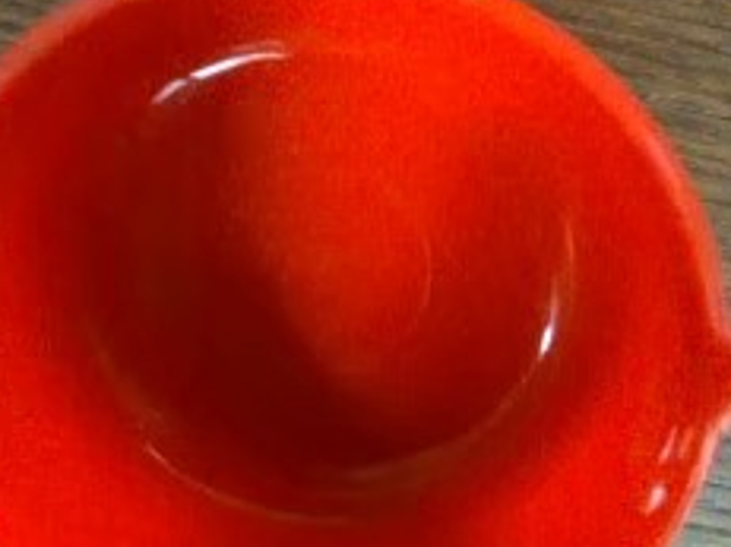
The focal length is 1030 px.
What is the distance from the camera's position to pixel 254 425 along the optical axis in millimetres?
92

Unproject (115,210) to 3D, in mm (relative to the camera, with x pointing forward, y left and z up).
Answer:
(88, 22, 5)

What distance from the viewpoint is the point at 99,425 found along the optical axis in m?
0.088

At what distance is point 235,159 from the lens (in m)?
0.088

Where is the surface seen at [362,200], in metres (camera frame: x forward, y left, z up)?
(0.089, 0.000, 0.006)

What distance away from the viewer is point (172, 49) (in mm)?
85

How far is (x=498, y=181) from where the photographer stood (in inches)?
3.42

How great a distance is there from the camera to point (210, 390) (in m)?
0.092

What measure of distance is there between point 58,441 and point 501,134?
45 millimetres

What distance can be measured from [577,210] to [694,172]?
1.9 centimetres

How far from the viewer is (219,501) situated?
0.294 ft

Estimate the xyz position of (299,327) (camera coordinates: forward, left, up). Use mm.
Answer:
(91, 6, -5)

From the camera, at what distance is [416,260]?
9.0 centimetres

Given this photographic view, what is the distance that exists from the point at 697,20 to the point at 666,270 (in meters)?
0.029

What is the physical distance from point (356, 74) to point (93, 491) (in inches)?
1.62

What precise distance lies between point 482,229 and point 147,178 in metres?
0.029

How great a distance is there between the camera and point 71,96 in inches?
3.24
